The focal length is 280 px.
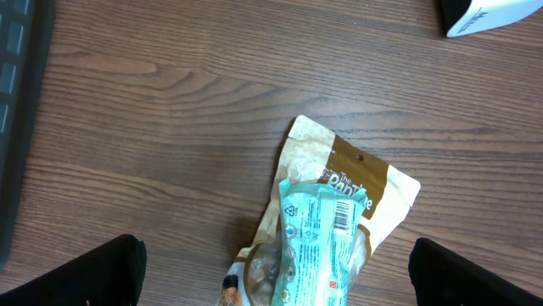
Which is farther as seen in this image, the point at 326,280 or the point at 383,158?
the point at 383,158

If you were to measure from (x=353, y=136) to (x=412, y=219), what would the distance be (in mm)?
111

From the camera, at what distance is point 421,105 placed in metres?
0.297

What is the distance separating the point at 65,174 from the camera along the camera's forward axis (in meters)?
0.298

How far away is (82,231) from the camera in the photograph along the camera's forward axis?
0.979ft

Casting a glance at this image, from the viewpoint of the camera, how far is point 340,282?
23.5cm

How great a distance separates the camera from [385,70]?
0.297m

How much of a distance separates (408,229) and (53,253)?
0.390 metres

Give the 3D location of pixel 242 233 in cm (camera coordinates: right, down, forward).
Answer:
(-3.3, 8.6, 29.8)

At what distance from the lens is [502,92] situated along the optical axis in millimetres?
296

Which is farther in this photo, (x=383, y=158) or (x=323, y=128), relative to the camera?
(x=383, y=158)

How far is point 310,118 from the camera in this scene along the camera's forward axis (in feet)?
0.970

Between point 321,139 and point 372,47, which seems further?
point 372,47

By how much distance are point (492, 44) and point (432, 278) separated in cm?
32.6

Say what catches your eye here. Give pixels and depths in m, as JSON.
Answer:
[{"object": "printed barcode", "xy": [343, 216], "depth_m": 0.242}, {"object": "white scanner", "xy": [491, 13], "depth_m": 0.250}]

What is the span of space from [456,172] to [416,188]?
48mm

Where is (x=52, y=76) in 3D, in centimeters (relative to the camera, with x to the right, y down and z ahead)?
(-24.1, -8.4, 29.7)

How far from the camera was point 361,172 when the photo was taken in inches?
10.61
